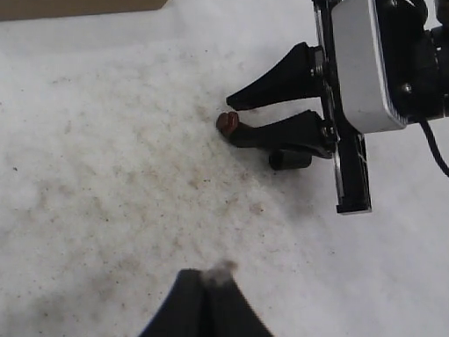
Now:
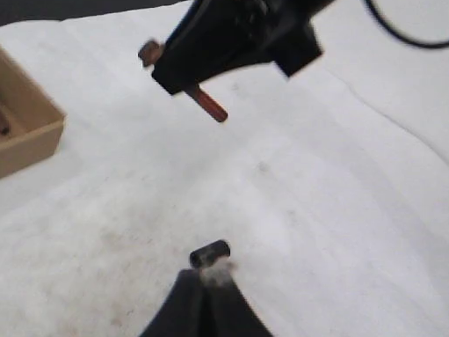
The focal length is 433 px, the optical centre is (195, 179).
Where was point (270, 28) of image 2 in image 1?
moved
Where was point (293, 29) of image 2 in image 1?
moved
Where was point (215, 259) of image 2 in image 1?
[292, 163]
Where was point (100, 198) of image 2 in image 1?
[197, 67]
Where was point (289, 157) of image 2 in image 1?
hidden
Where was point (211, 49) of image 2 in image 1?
moved
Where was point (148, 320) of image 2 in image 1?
[219, 194]
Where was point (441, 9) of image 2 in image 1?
out of view
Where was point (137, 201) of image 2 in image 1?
[230, 84]
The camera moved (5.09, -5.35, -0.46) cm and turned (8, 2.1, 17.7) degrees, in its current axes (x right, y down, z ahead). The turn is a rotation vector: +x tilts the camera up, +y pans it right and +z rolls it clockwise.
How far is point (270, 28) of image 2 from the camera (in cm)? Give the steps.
In image 1: it moved, so can't triangulate
Estimated depth ~ 21.4 cm
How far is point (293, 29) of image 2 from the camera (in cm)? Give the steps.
In image 1: it moved, so can't triangulate
Estimated depth ~ 20.7 cm
